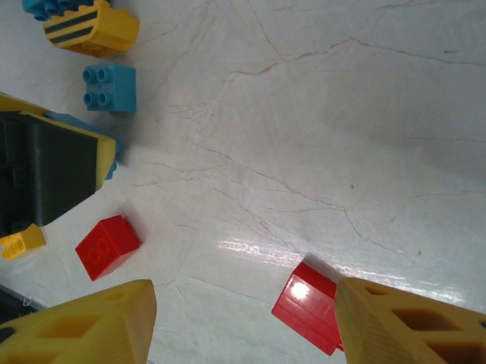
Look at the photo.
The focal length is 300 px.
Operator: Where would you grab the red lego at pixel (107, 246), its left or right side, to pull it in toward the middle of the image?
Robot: right
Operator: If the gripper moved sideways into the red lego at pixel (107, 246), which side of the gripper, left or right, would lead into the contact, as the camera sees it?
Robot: left
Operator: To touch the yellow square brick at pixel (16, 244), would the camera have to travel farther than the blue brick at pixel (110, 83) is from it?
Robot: yes
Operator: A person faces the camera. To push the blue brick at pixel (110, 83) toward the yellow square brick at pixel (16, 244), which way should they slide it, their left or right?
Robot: right
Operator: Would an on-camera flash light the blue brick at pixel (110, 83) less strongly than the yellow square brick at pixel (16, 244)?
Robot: no
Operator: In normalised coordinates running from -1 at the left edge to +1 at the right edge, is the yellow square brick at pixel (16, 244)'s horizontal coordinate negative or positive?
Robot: negative
